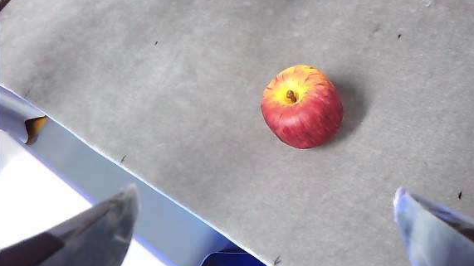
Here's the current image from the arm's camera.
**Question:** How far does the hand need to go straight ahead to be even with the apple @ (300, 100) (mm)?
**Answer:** 186 millimetres

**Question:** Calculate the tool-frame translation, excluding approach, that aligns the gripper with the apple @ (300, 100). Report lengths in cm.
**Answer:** right: 2.7 centimetres / down: 2.1 centimetres

